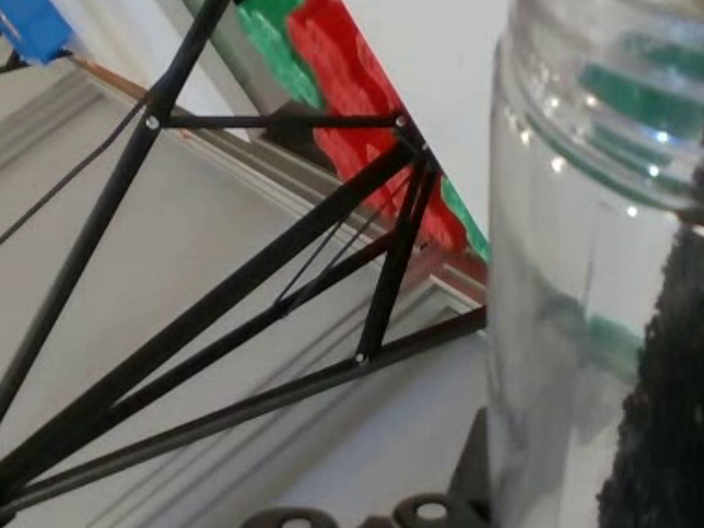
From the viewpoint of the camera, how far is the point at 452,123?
718 millimetres

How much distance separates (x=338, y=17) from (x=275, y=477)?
45.0 cm

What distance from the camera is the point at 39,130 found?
3153mm

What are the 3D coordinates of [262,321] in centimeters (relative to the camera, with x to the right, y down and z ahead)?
(-8.4, 5.4, 105.9)

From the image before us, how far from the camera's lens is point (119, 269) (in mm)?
2023

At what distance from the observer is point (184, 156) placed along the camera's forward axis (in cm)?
225.9

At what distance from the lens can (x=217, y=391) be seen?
1.289 m

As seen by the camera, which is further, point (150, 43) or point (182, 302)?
point (182, 302)

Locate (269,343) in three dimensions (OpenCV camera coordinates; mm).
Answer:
(-92, 90, 1269)

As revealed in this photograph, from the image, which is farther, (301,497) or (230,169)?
(230,169)

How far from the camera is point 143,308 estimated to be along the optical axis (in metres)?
1.859

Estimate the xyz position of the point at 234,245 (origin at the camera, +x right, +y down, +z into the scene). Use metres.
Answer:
(-0.191, -0.030, 1.844)

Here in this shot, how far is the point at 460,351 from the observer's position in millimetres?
1155

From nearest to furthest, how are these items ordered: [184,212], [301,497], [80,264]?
[80,264] → [301,497] → [184,212]

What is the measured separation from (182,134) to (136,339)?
22.38 inches

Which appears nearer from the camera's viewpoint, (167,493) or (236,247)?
(167,493)

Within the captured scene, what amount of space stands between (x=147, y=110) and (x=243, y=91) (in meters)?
0.476

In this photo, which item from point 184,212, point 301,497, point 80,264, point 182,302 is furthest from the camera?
point 184,212

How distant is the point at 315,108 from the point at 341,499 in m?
0.454

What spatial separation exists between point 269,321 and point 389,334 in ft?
0.587

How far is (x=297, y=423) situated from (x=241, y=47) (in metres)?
0.458

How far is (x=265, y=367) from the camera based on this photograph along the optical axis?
1.234m

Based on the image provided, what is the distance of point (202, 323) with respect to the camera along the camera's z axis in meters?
0.912
